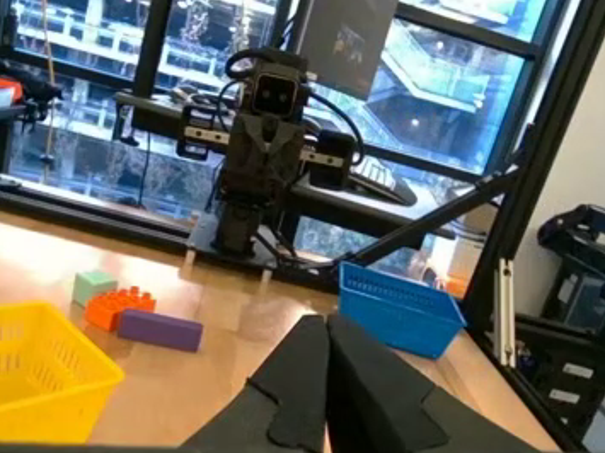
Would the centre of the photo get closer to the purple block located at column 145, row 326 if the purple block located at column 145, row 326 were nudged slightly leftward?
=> no
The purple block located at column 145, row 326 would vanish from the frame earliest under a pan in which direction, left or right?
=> right
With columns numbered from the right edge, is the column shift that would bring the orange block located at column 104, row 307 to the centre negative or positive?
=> negative
